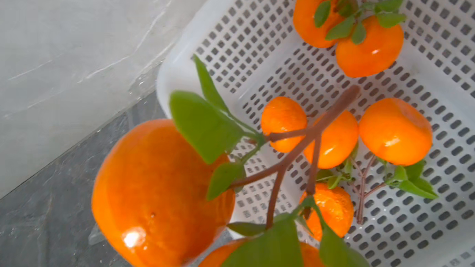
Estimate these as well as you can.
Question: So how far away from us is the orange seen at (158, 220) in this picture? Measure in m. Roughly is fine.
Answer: The orange seen at (158, 220) sits about 0.08 meters away.

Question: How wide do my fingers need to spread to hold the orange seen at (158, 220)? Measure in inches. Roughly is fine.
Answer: Roughly 2 inches.

